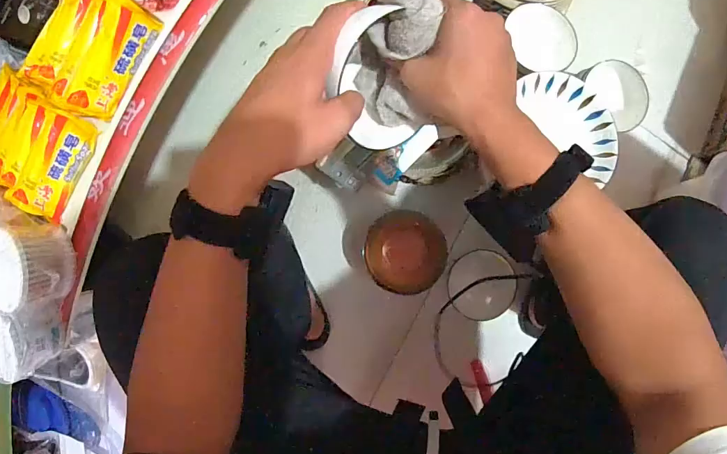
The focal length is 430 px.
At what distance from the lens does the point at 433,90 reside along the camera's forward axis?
30.7cm

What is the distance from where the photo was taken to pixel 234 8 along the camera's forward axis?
0.68 meters

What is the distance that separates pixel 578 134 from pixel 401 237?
0.33 metres

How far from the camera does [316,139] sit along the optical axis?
0.28 m

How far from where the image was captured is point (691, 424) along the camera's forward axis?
191 mm

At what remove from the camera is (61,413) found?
0.59m

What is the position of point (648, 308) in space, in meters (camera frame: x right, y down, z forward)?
(0.179, 0.052, 0.223)

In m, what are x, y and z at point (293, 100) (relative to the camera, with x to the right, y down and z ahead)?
(-0.046, -0.081, 0.265)

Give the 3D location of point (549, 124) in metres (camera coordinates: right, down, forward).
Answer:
(0.256, -0.146, 0.544)

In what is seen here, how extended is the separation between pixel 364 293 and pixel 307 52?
588 millimetres

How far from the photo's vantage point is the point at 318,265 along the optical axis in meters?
0.83

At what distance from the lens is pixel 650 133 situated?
71.3 centimetres

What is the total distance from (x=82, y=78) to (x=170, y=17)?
0.09 m

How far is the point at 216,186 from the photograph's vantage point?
0.863ft

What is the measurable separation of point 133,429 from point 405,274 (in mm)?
522

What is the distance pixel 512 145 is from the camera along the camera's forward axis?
11.13 inches
